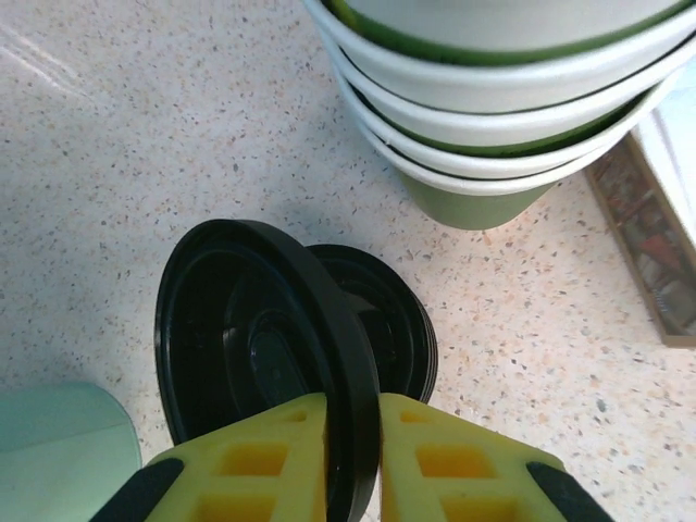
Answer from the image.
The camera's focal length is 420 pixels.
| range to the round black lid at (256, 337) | 14.5 cm |
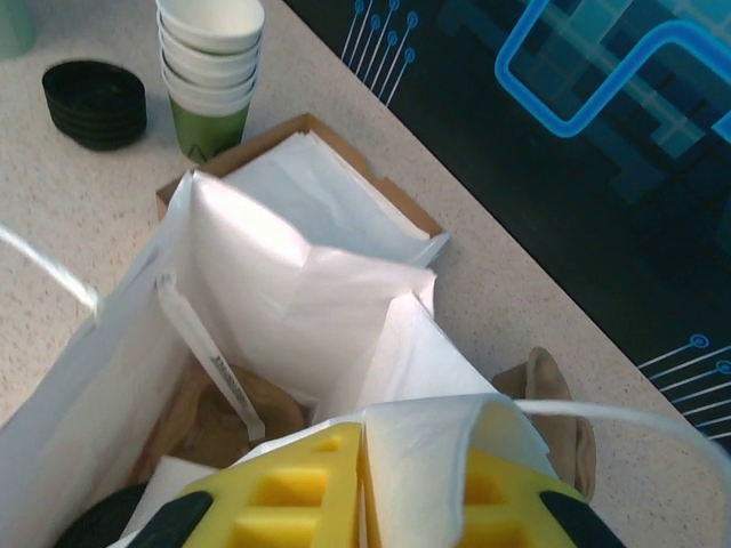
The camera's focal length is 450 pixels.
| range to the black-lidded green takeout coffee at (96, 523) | 24.7 cm |
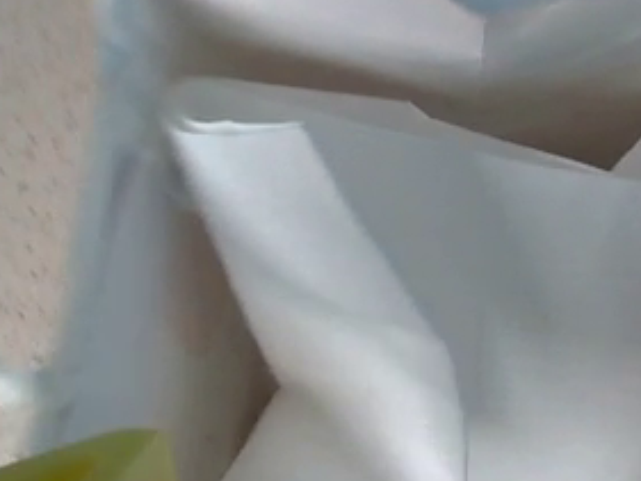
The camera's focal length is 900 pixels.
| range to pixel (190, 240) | 16.6 cm |
